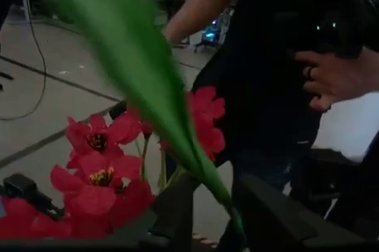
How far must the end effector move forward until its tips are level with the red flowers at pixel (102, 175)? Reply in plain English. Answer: To be level with the red flowers at pixel (102, 175), the gripper must still advance 10 mm.
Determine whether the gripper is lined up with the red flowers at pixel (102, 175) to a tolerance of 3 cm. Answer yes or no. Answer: no
